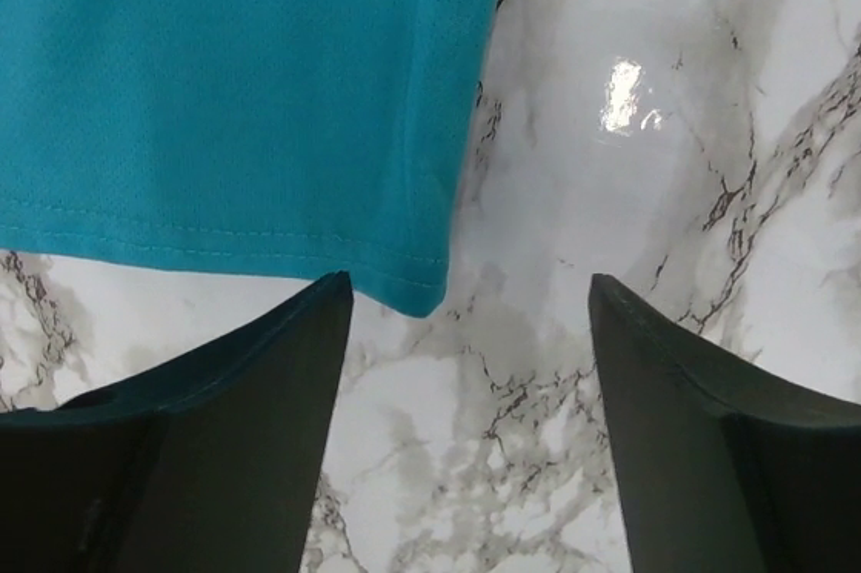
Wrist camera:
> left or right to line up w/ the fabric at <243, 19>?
left
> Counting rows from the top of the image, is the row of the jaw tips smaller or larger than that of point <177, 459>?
smaller
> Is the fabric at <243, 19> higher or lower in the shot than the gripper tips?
higher
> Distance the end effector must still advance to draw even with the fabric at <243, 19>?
roughly 1.8 inches
